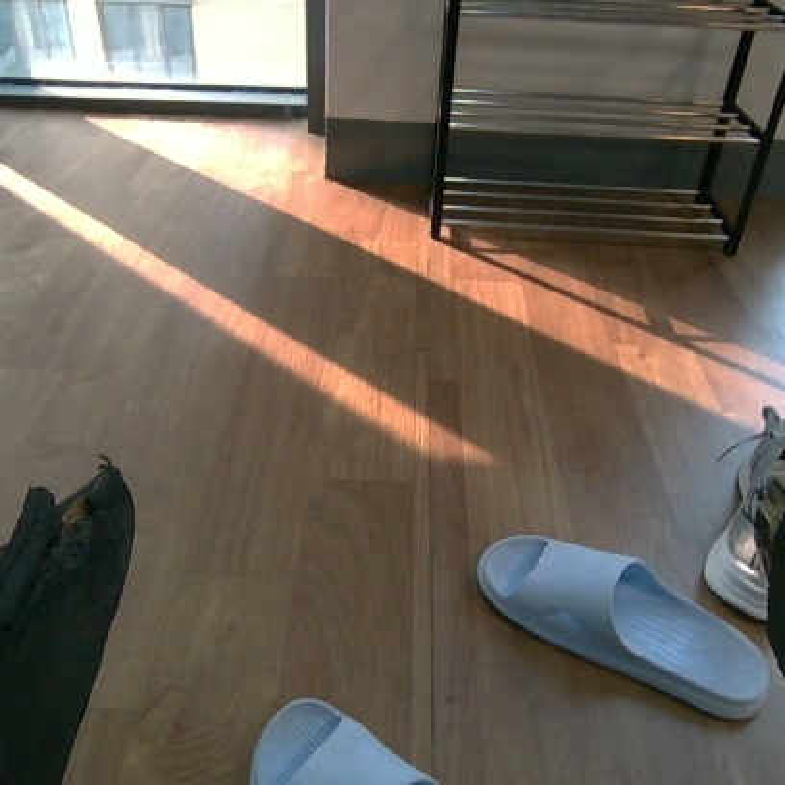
[INFO] grip width for the slides: 9.1 centimeters.
[INFO] distance from camera to the slides: 62.9 centimeters.
